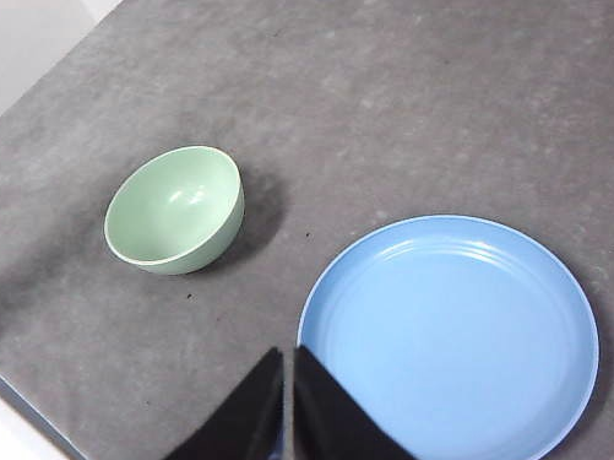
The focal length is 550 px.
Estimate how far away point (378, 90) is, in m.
0.578
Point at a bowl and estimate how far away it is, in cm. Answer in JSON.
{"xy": [173, 216], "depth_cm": 56.8}
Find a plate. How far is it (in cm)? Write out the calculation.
Location: (454, 326)
Edge pixels: (364, 238), (563, 437)
Size in pixels = √((563 - 364)² + (437 - 238)²) = 281 px
True size ≈ 19.4 cm
Distance = focal length · true size / size in pixels = 550 · 19.4 / 281 = 38.0 cm
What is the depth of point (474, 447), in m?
0.355
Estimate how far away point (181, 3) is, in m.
0.817
